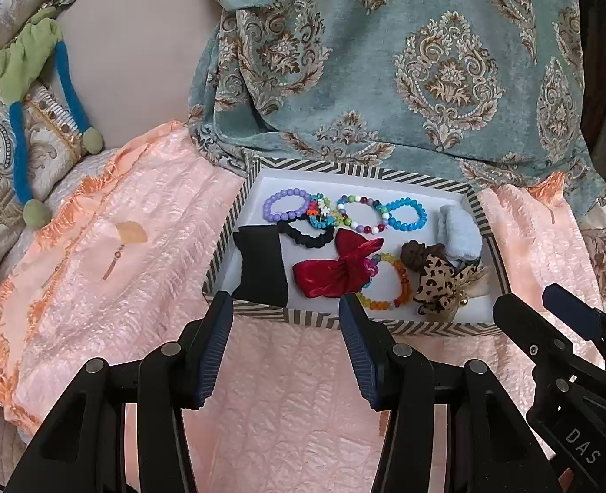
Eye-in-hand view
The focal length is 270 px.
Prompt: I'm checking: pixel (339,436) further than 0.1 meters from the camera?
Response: Yes

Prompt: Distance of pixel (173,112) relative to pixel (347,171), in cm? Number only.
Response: 42.5

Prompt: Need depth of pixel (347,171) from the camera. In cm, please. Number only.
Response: 36.9

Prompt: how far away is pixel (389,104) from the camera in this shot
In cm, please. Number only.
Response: 39.0

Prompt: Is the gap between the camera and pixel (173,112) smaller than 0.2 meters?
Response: No

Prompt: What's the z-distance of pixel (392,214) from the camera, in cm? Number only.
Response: 34.1

